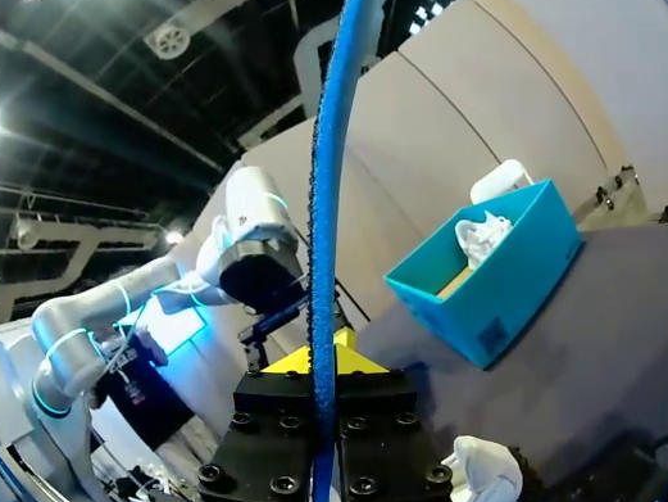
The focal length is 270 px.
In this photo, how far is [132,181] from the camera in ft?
12.959

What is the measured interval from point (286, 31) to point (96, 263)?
19.621 ft

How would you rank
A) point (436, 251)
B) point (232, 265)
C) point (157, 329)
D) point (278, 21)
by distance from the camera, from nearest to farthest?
point (232, 265)
point (436, 251)
point (157, 329)
point (278, 21)

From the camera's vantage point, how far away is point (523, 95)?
52.05 inches

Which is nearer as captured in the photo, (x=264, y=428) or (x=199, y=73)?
(x=264, y=428)

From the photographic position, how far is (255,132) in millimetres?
5114

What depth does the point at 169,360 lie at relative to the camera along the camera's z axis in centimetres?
181.2

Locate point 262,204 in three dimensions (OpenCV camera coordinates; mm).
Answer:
(-102, -66, 372)

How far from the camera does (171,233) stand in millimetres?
5419

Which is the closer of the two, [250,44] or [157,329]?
[157,329]

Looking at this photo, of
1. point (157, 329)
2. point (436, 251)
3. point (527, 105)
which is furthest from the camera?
point (157, 329)

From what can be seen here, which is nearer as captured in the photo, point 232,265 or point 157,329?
point 232,265

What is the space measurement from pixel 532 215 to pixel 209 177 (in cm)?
603.0

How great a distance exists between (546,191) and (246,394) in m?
0.477

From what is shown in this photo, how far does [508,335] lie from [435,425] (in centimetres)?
16.8

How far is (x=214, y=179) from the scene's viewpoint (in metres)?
5.451

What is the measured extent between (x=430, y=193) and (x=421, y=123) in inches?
19.68

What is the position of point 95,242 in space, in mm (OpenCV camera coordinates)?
(-4778, -148, 3849)

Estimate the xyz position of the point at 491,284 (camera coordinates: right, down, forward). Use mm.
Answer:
(218, 47, 327)

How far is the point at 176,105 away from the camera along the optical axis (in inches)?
136.44

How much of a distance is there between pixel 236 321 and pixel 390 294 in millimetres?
1190

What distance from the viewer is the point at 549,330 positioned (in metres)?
0.281

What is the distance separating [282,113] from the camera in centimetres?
497.4
